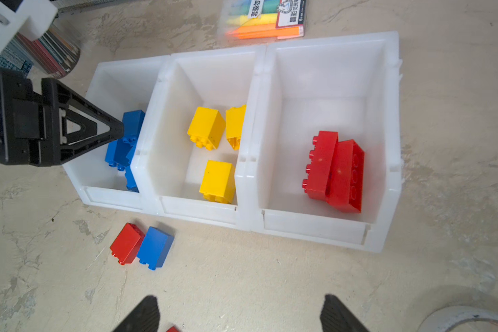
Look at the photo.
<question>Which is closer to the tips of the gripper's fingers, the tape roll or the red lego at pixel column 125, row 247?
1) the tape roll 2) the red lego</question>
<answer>1)</answer>
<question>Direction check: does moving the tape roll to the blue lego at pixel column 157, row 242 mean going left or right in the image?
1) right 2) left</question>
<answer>2)</answer>
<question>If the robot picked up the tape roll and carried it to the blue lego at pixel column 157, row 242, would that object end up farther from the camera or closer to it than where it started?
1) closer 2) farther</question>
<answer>2)</answer>
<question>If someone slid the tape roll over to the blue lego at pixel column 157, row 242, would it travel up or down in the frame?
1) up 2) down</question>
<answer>1)</answer>
